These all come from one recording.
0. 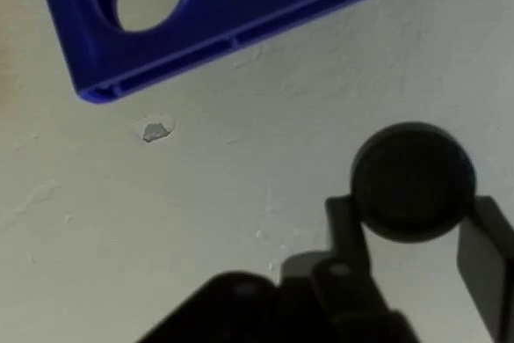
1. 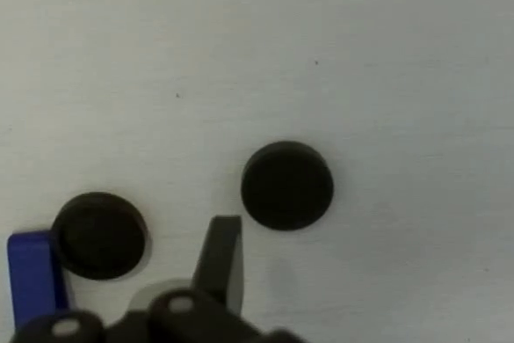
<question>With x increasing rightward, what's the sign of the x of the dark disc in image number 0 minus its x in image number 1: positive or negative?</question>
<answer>Positive</answer>
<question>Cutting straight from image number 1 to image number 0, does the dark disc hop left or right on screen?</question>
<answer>Right</answer>
